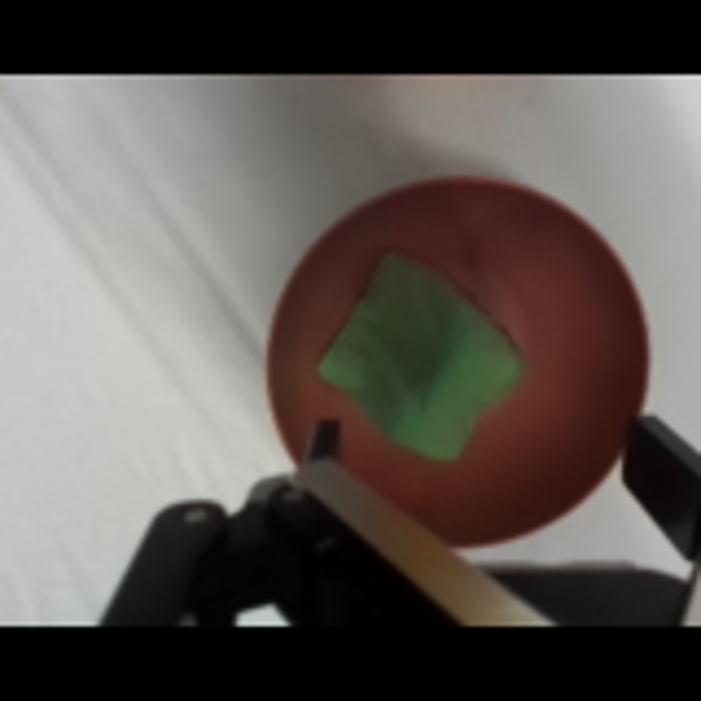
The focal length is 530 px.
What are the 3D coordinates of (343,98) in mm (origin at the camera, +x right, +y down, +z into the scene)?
(-3, -127, 270)

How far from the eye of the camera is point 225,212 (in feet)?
0.942

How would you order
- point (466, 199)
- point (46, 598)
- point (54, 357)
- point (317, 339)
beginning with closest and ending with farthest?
1. point (466, 199)
2. point (317, 339)
3. point (54, 357)
4. point (46, 598)

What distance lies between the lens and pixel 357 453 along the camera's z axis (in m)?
0.289

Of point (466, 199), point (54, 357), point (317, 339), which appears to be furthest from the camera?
point (54, 357)

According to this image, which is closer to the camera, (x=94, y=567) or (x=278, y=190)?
(x=278, y=190)

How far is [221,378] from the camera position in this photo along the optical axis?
12.12 inches

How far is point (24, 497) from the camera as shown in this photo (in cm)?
33.3

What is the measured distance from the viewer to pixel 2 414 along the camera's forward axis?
0.322 m

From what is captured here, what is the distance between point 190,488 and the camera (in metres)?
0.324

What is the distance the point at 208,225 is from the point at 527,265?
0.169 meters

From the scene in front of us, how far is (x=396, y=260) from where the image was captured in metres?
0.264

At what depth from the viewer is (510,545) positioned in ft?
1.043

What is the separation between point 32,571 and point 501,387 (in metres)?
0.312

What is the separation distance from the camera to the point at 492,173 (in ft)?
0.893

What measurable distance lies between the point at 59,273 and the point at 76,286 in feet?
0.037

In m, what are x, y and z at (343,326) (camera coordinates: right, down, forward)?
(-0.003, -0.012, 0.273)

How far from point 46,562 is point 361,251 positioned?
0.924 feet

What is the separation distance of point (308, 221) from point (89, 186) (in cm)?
11.7

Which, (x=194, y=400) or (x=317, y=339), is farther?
(x=194, y=400)

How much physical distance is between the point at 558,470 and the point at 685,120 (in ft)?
0.622

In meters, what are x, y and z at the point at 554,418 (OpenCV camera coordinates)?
(0.112, 0.037, 0.284)

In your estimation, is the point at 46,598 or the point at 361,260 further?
the point at 46,598
